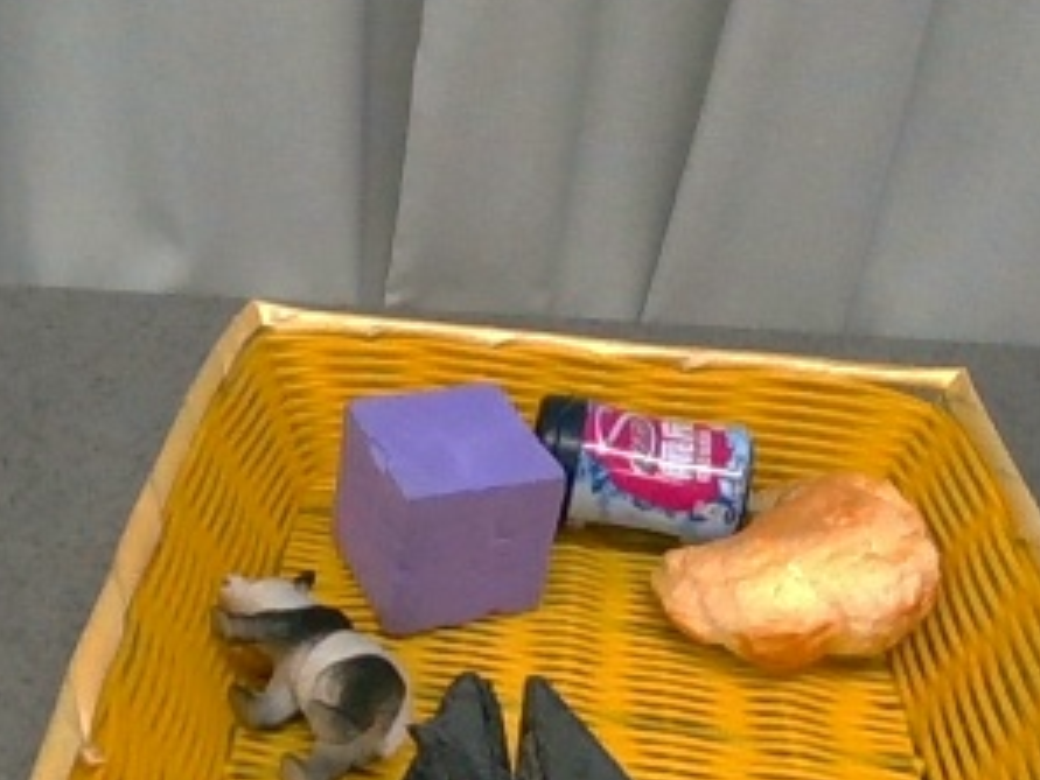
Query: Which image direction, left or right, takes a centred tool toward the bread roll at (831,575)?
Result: right
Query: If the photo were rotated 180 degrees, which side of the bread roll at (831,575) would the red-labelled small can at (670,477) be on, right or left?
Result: right
